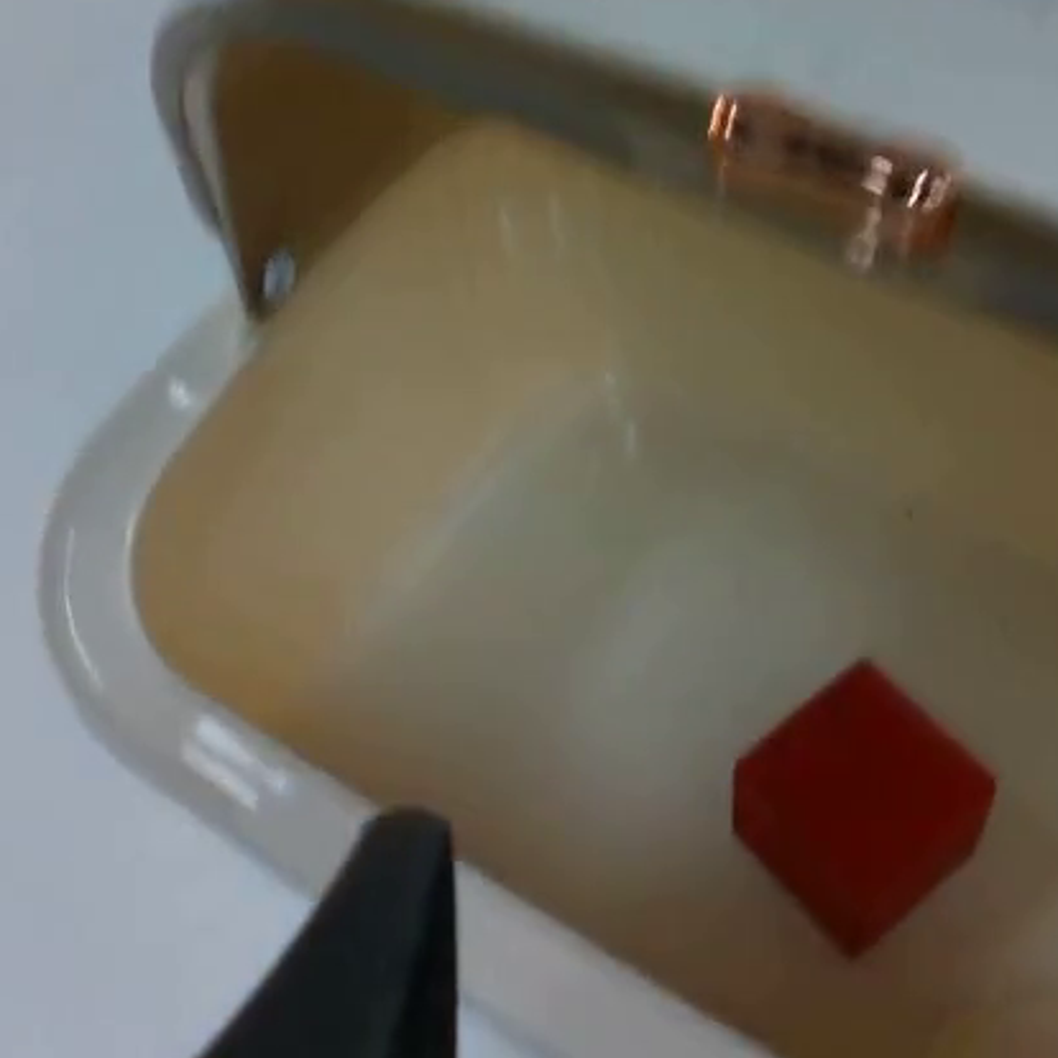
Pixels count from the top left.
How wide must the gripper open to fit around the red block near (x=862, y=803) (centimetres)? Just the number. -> 6.3
